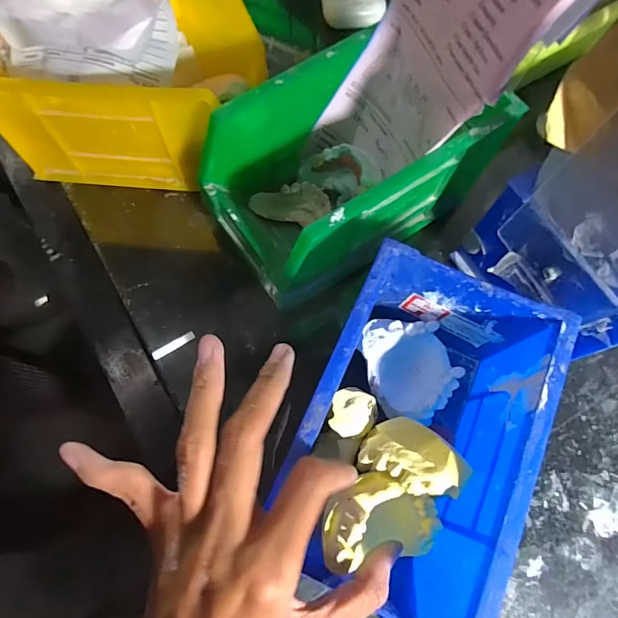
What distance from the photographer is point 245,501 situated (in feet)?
0.501

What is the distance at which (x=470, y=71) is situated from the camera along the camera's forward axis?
218 millimetres

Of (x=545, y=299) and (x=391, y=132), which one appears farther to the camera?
(x=391, y=132)

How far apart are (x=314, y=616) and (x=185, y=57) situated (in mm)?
358

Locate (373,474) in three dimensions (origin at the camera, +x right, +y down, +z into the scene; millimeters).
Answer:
(32, 85, 205)

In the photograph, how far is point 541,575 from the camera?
0.786 feet

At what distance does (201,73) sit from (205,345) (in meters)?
0.249

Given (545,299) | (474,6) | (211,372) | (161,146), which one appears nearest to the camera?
(211,372)

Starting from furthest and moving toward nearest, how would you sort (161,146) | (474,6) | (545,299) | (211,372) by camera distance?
1. (161,146)
2. (545,299)
3. (474,6)
4. (211,372)

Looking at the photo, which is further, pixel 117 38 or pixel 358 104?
pixel 358 104

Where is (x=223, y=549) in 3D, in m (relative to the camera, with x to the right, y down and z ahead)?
(-0.032, 0.089, 0.145)

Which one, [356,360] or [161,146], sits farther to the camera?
[161,146]

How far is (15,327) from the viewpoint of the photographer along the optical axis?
33.78 inches

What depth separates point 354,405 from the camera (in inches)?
8.29

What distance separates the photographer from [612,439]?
27.0 cm

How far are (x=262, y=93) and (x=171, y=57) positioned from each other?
83mm

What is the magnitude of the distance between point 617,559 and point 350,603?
0.592ft

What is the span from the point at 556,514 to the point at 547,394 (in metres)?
0.117

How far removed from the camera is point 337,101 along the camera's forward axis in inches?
11.19

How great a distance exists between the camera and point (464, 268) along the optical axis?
30.2 cm

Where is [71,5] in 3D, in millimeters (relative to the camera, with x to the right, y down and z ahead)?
(-131, -165, 229)

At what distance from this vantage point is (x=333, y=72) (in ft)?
0.867

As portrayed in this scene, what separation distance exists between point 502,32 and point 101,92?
8.50 inches
